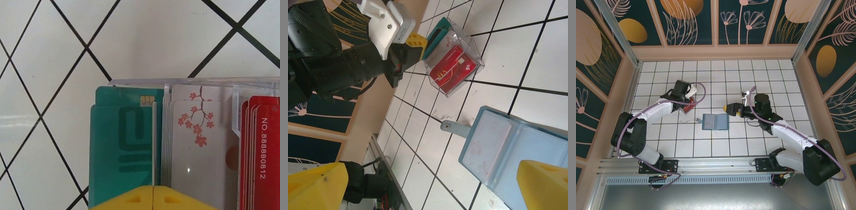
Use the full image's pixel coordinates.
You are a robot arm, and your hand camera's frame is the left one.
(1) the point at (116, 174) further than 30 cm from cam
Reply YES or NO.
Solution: NO
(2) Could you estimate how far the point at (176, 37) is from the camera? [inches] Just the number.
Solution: 7.5
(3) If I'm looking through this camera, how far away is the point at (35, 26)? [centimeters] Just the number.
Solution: 29.8
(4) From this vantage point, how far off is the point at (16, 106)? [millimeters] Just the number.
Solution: 318
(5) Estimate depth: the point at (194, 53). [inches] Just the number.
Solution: 7.1
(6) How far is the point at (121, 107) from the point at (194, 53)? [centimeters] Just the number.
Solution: 7.9
